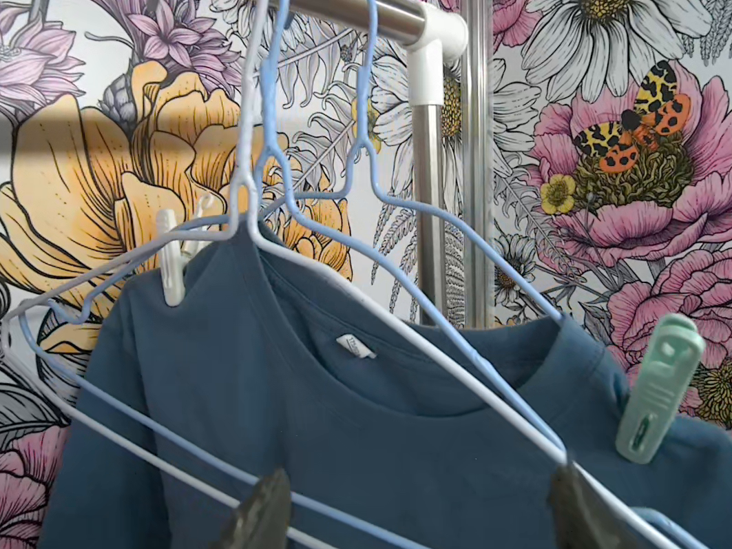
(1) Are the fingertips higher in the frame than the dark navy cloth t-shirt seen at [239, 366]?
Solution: No.
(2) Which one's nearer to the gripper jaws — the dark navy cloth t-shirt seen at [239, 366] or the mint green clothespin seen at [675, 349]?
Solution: Should be the mint green clothespin.
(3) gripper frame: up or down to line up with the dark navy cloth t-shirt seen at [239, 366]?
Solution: Move the gripper down.
